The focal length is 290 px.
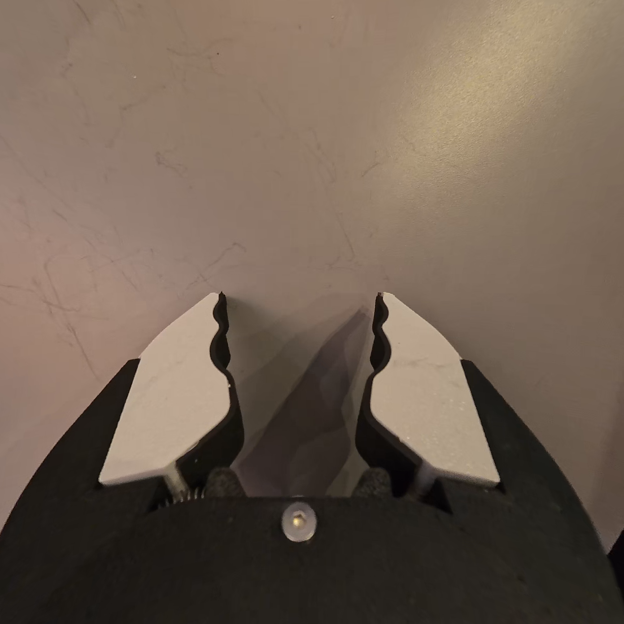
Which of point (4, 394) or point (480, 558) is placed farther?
point (4, 394)

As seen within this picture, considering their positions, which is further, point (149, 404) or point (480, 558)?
point (149, 404)

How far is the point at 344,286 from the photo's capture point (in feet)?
0.49

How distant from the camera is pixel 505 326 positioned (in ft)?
0.53

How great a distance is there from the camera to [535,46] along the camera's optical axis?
16.5cm

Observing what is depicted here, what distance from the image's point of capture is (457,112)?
159 mm

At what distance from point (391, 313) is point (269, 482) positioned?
0.11 meters

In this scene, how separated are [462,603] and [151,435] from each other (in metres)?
0.06

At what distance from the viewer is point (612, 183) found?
17.0 cm

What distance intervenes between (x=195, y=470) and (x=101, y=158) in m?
0.15

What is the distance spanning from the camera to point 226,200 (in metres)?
0.14

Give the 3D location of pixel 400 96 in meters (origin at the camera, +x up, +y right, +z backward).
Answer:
(0.112, 0.046, -0.156)

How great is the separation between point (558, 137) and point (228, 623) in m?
0.24

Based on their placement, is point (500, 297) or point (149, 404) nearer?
point (149, 404)

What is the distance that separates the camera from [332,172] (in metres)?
0.15

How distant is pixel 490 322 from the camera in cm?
16.0

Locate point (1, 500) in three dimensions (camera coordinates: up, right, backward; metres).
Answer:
(-0.088, -0.145, -0.128)

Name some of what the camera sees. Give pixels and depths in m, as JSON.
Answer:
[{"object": "bare pale tabletop", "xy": [292, 122], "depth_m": 0.149}]
